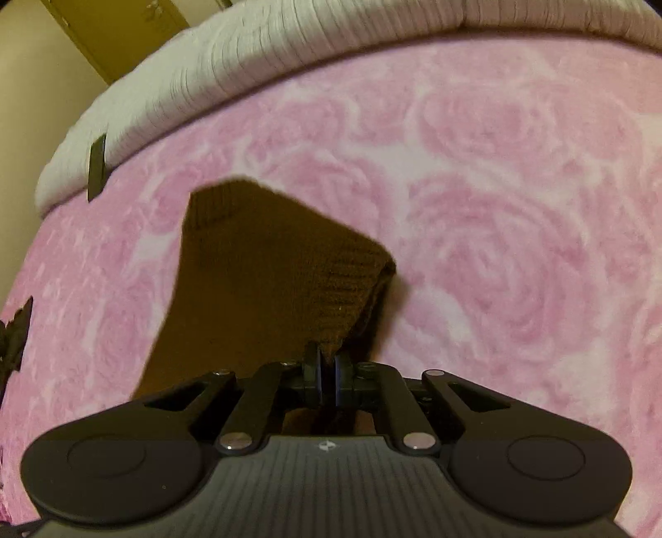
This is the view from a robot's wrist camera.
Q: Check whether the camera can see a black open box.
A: no
Q: Find the pink blanket and give the pixel. If it isn't there, say NOT_FOUND.
A: (497, 207)
